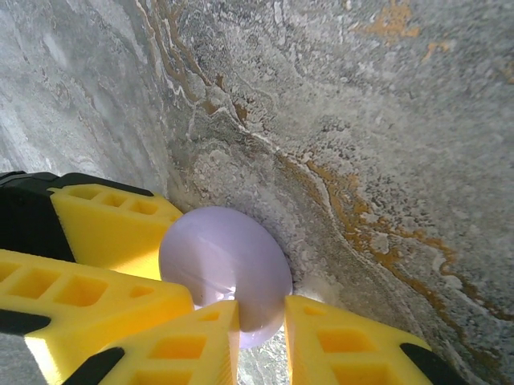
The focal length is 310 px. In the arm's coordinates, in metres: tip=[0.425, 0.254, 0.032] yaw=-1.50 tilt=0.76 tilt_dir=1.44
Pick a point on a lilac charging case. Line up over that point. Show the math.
Lilac charging case: at (226, 269)
Going straight down, the gripper lands at: (261, 311)
Gap right in the image ≈ -0.010 m
Gap up in the image ≈ 0.013 m
Image right, in the arm's axes = (cos(yaw), sin(yaw)) = (cos(-1.50), sin(-1.50)) = (0.071, -0.997)
Image up, in the arm's axes = (-sin(yaw), cos(yaw)) = (0.997, 0.071)
Move = gap right · image right + gap up · image up = -0.010 · (0.071, -0.997) + 0.013 · (0.997, 0.071) = (0.012, 0.011) m
Target = tip + move = (0.425, 0.254) + (0.012, 0.011) = (0.437, 0.265) m
Length of the move = √(0.012² + 0.011²) = 0.016 m
Already lined up (within 0.02 m)? 0.016 < 0.02, so yes
